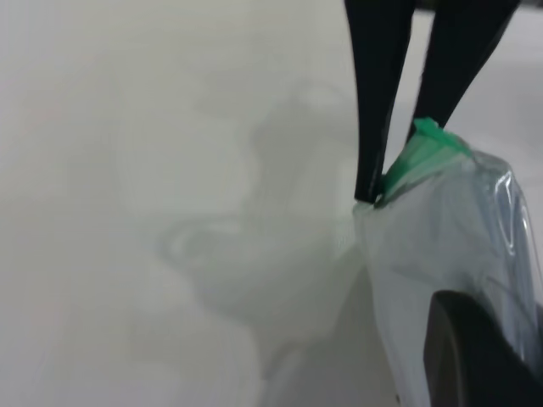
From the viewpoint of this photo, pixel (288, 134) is 461 mm away.
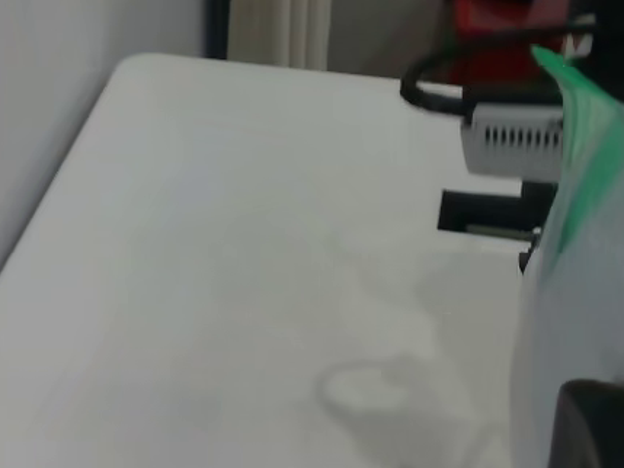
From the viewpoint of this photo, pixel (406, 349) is 518 mm away.
